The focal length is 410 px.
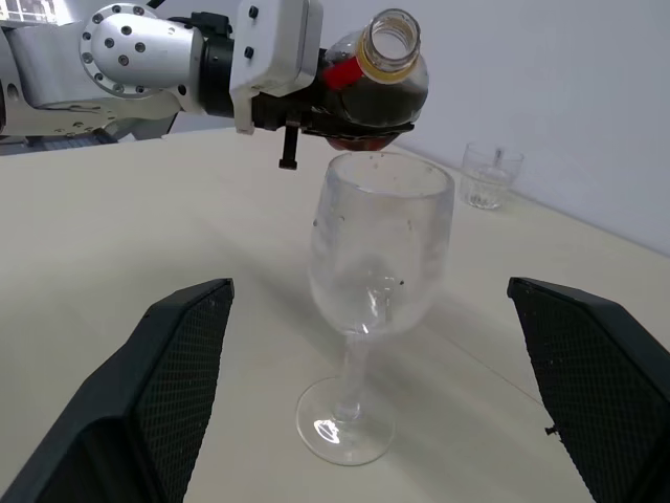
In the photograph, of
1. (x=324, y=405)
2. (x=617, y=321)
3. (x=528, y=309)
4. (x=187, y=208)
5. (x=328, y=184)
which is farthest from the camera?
(x=187, y=208)

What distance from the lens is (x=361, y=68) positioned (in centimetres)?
20.6

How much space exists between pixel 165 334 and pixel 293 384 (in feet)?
0.823

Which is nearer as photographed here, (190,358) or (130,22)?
(190,358)

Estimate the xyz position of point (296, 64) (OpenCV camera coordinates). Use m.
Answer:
(-0.015, -0.091, 0.200)

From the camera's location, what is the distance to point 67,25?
0.233m

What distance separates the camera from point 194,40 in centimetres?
23.7

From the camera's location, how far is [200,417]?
0.262 feet

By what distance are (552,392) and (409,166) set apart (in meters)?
0.135

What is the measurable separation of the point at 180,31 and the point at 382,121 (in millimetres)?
129

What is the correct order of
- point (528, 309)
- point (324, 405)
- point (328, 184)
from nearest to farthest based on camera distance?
1. point (528, 309)
2. point (328, 184)
3. point (324, 405)

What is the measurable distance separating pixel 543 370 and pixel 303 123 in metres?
0.198

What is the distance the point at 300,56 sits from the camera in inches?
7.86

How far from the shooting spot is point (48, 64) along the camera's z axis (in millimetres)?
234

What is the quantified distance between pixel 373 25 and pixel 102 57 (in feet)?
0.511

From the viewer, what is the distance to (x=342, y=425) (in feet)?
0.920

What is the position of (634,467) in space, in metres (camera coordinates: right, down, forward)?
(0.048, 0.034, 0.064)

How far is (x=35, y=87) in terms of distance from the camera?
23.7cm

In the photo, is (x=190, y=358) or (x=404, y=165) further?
(x=404, y=165)

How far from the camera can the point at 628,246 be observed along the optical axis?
599 millimetres

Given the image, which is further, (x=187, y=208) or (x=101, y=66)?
(x=187, y=208)

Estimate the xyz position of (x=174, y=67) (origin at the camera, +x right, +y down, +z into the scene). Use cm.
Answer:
(-8.9, -10.7, 23.8)

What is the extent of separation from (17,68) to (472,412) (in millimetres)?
371
